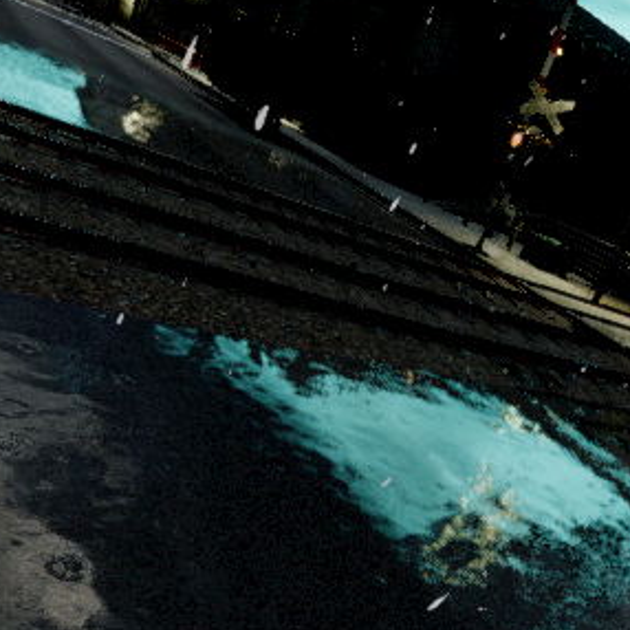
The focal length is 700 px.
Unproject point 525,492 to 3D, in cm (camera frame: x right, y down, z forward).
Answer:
(213, 179, 674)

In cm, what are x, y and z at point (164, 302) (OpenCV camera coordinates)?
(-156, -8, 778)

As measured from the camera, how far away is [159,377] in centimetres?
621

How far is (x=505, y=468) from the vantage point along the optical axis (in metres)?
7.15

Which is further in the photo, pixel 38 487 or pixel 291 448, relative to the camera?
pixel 291 448

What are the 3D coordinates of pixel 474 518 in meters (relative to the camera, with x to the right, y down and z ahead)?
(1.39, 1.77, 5.82)

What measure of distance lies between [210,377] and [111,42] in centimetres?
5041

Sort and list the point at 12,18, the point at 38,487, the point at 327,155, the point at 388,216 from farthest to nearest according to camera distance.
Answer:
the point at 12,18, the point at 327,155, the point at 388,216, the point at 38,487

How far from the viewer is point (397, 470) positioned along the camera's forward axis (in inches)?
243

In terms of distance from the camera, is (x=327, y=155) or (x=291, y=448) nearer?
(x=291, y=448)

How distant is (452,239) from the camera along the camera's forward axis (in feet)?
73.8

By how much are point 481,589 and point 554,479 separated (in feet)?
9.53

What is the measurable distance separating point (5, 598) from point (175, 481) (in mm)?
1521

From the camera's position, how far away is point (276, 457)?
5617mm

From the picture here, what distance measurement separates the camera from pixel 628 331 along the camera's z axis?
751 inches

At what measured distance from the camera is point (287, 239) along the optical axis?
13398mm

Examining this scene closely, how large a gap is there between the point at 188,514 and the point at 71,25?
5351 centimetres

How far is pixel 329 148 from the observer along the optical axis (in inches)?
1533

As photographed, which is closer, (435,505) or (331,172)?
(435,505)

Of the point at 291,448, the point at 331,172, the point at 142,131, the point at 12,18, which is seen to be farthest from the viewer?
the point at 12,18

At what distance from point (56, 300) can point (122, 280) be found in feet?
3.24

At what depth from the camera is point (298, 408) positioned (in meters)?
6.66

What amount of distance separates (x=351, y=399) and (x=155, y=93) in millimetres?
25972
